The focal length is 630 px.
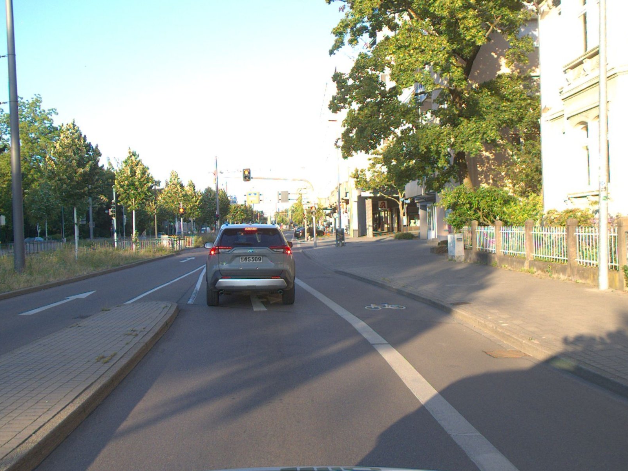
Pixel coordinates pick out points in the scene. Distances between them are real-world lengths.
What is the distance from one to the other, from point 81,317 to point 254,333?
4.18 m

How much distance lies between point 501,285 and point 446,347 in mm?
6372

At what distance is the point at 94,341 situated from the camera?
8186mm

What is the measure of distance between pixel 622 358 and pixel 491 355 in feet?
4.96

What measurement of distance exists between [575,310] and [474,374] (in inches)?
159

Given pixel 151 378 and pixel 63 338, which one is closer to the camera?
pixel 151 378

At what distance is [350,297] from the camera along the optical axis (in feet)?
47.5

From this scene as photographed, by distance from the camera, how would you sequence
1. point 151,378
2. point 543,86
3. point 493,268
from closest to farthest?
point 151,378
point 493,268
point 543,86

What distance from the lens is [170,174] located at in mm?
58441

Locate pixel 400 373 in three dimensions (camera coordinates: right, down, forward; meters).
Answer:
(0.96, 1.44, 7.01)

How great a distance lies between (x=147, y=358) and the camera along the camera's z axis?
772 cm

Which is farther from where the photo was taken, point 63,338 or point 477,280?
point 477,280

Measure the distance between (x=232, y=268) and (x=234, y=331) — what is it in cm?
247

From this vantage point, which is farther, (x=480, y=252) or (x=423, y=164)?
(x=423, y=164)

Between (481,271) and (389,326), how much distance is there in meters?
8.62

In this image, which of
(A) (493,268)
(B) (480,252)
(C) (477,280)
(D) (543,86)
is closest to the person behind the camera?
(C) (477,280)

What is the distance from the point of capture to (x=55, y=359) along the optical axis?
7.20m

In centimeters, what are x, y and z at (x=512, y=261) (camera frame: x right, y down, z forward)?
(570, 71, 1838)

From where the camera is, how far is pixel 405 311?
11981 mm

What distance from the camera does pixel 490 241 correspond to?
2076 centimetres

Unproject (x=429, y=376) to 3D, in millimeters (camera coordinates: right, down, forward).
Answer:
(1244, 1453, 6884)

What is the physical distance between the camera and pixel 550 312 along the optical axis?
33.6ft

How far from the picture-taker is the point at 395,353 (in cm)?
807
